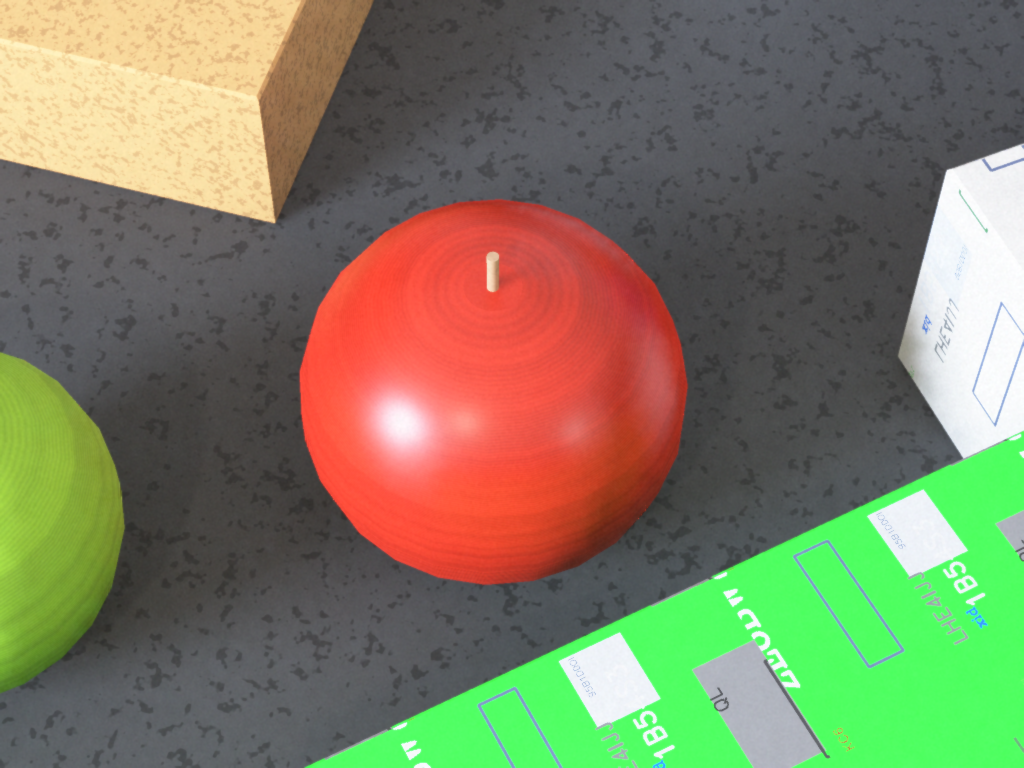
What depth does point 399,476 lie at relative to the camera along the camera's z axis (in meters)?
0.450

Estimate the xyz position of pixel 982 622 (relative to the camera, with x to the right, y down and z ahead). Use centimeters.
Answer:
(9.0, 4.6, 42.2)

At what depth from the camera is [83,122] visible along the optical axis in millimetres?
545

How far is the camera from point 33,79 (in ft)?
1.762

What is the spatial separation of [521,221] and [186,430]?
0.354 feet

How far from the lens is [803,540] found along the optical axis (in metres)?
0.432

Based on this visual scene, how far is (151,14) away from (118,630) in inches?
5.89

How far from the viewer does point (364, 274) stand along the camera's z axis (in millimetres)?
464

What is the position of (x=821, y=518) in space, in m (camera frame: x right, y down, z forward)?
(0.072, 0.031, 0.511)

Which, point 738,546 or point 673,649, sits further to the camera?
point 738,546

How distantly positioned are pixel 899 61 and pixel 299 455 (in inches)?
7.78

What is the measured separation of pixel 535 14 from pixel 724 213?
8.3cm

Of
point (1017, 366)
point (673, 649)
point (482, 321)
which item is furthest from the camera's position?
point (1017, 366)

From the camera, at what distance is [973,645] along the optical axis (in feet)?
1.375

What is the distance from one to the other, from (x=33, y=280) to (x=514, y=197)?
0.401ft

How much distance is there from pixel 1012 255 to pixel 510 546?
0.122 meters

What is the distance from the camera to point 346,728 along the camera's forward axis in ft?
1.578

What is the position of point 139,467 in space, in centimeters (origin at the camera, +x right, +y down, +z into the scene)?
(-8.7, 2.0, 51.8)

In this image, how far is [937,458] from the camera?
0.520m

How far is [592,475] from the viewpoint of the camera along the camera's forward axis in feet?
1.480

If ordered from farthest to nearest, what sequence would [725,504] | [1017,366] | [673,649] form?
[725,504] > [1017,366] > [673,649]

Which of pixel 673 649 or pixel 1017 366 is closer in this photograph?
pixel 673 649
